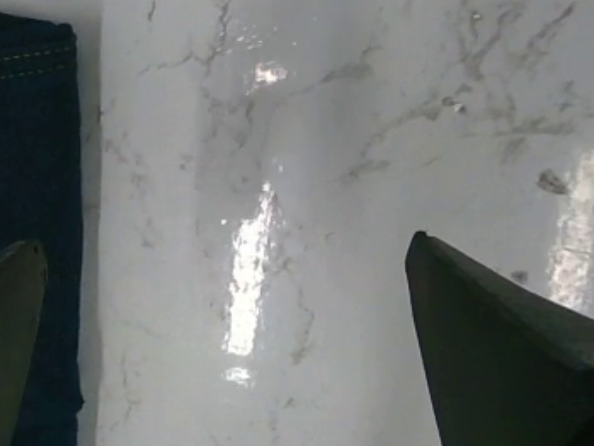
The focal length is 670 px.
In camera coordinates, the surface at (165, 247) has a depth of 24.9 centimeters.
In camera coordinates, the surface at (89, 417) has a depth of 27.0 centimeters.
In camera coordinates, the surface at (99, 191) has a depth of 24.6 centimeters.
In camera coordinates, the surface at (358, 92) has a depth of 22.8 centimeters.
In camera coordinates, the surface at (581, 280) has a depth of 23.5 centimeters.
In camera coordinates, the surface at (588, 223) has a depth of 23.1 centimeters.
